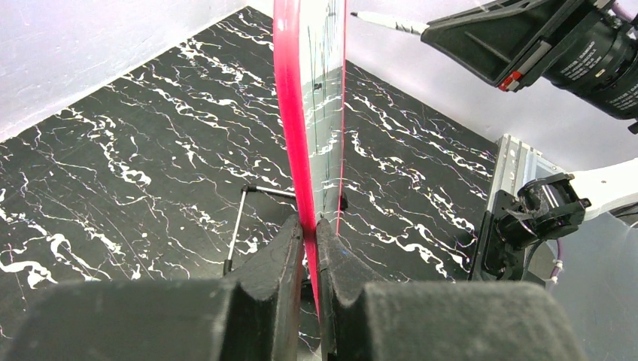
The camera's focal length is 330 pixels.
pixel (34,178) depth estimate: 0.45 m.
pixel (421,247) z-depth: 0.54 m.
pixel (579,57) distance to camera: 0.27 m.
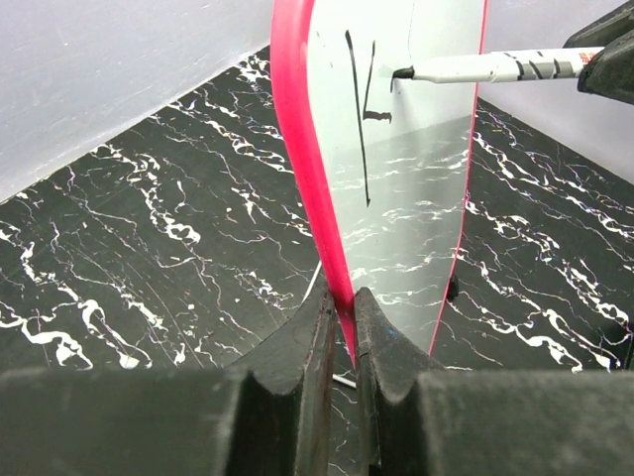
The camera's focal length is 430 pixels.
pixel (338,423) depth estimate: 0.42 m.
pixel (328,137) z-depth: 0.10 m.
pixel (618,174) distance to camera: 0.68 m.
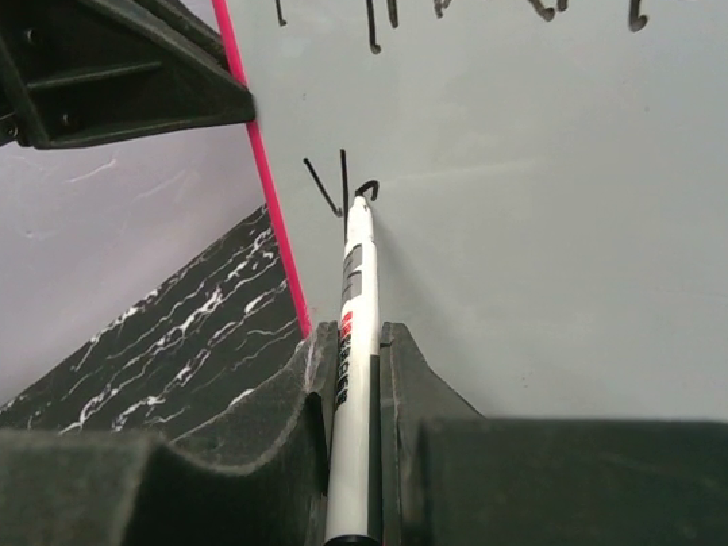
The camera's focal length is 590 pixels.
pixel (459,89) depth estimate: 0.17 m.
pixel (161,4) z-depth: 0.21 m.
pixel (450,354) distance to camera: 0.22 m.
